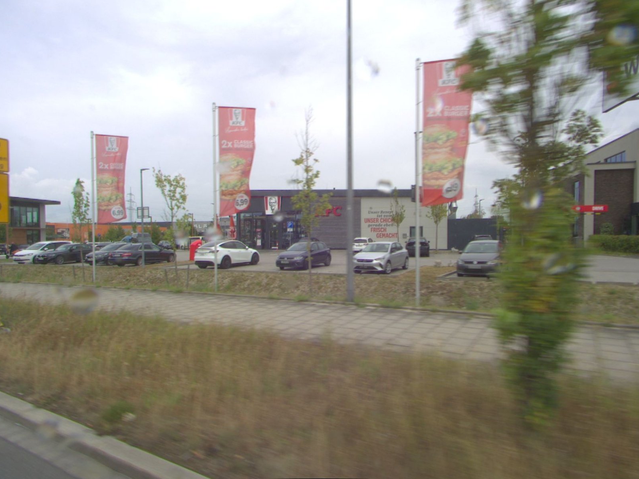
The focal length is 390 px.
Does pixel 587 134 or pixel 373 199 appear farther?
pixel 373 199

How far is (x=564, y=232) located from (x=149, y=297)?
9.72 meters

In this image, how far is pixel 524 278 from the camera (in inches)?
107

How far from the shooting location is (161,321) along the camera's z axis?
6812 millimetres

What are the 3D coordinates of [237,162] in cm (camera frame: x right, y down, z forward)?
(-306, -278, 1471)

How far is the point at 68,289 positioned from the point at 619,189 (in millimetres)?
39018

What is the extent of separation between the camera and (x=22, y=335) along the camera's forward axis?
6.65 meters

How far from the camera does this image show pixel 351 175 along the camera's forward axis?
8.37m

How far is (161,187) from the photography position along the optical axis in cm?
1683

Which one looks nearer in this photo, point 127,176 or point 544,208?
point 544,208

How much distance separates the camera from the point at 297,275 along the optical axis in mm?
18552

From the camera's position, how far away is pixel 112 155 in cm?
1851

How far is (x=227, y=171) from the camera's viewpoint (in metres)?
14.6

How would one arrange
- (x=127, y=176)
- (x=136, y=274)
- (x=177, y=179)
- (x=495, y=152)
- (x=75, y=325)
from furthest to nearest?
(x=136, y=274)
(x=127, y=176)
(x=177, y=179)
(x=75, y=325)
(x=495, y=152)

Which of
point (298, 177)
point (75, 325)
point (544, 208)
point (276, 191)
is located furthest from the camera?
point (276, 191)

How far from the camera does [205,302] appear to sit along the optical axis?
9.21 metres

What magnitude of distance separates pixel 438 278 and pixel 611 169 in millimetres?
26592

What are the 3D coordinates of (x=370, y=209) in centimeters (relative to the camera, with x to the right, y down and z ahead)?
(529, -297, 4068)

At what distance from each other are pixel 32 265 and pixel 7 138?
82.6ft

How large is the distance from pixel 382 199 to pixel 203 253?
22.9 meters

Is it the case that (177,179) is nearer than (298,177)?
No

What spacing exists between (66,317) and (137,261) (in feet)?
61.8

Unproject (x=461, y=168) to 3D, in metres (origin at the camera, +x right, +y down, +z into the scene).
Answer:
(4.02, -1.93, 11.17)
